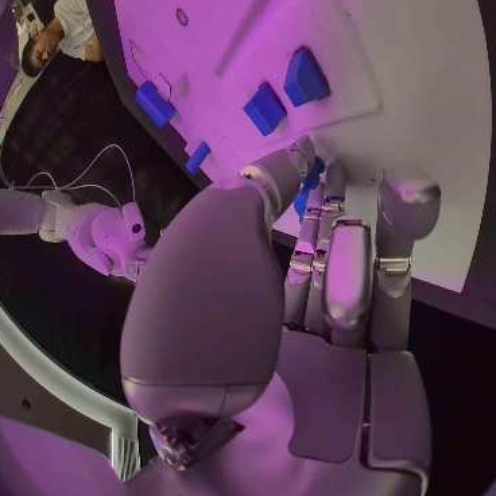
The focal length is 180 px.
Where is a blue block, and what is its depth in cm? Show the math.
Position in the image: (264, 108)
Endpoints: (255, 95), (277, 124)
Span in pixels = √((277 - 255)² + (124 - 95)²) = 36 px
Actual span ≈ 1.9 cm
Distance from the camera = focal length × actual span / span in pixels = 180 × 1.9 / 36 = 9.5 cm
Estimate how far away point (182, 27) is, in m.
0.101
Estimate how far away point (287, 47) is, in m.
0.076
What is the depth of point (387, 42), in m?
0.051
